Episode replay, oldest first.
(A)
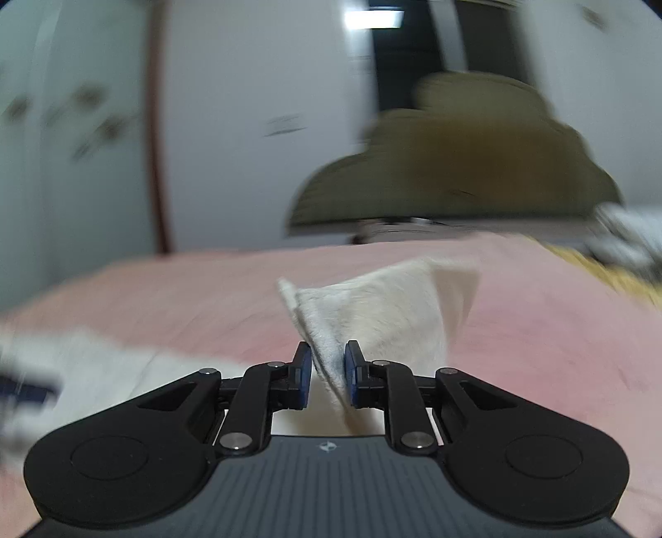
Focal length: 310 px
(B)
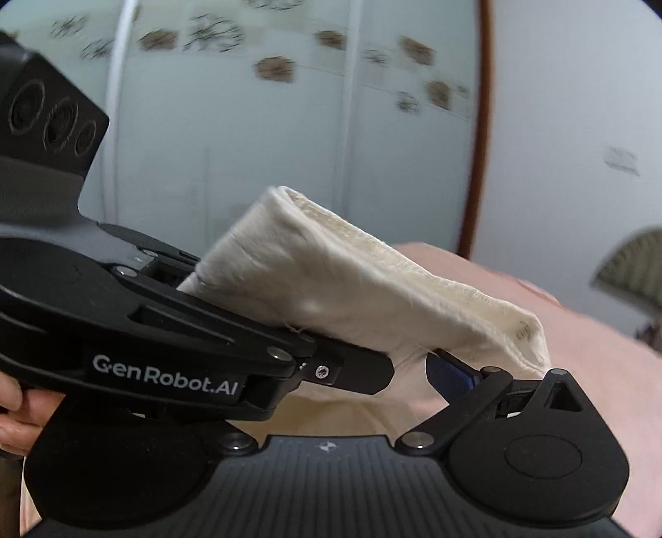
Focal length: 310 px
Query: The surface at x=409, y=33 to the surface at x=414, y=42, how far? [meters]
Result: Around 0.049 m.
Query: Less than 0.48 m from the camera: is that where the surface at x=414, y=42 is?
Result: Nope.
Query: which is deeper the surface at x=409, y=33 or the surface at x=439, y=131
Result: The surface at x=439, y=131.
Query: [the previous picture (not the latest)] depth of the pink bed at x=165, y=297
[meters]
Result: Around 0.491 m.
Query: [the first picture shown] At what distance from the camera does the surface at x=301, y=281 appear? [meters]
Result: Around 0.526 m.
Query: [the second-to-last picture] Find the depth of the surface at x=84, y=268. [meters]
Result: Around 1.002 m.
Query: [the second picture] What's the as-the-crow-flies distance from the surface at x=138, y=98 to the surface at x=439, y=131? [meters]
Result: Around 1.232 m.
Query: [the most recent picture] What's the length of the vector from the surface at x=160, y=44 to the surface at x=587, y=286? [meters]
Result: Around 1.825 m.
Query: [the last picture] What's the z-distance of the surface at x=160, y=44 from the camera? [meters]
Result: Around 0.560 m.
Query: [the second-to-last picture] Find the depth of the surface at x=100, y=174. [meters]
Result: Around 1.076 m.
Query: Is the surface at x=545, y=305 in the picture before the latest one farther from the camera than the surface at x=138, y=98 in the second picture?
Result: Nope.
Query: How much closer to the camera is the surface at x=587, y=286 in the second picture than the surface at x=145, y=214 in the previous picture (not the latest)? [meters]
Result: 0.413 m.
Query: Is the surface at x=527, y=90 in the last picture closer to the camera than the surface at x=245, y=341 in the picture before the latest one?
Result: Nope.
